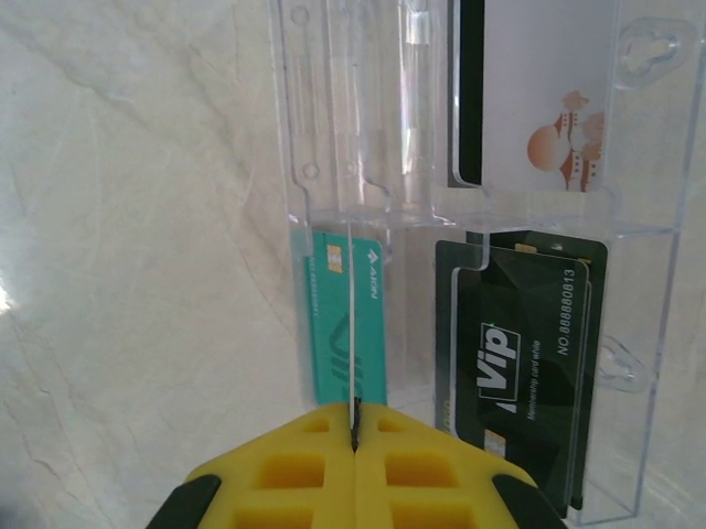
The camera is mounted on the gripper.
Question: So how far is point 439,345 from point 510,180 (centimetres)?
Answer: ~6.7 cm

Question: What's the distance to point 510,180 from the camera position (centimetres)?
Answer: ~13.5 cm

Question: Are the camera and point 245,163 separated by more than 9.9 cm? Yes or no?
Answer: yes

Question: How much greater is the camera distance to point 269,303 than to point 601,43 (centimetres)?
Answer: ~9.1 cm

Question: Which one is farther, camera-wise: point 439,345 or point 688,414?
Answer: point 688,414

